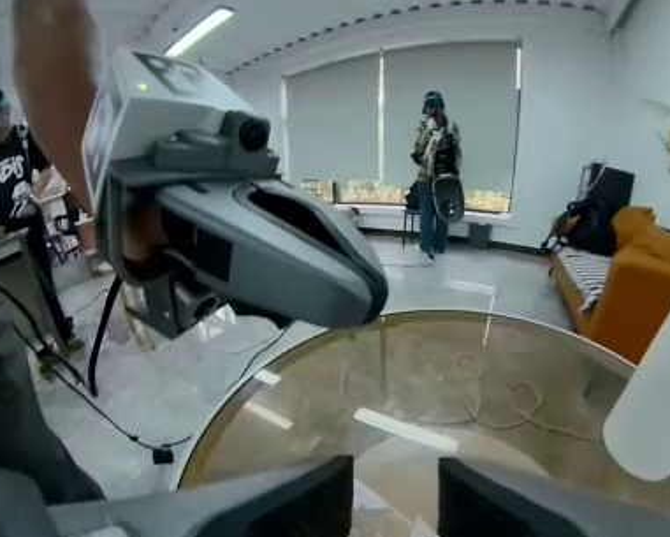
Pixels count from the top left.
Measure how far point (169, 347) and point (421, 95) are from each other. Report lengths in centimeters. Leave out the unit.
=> 382.0
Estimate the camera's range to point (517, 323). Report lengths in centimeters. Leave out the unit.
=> 40.1
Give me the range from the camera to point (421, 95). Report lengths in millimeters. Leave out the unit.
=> 3213
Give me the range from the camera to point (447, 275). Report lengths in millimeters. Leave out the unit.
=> 2056
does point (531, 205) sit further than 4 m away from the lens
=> No.
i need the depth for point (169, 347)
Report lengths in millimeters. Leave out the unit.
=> 1383
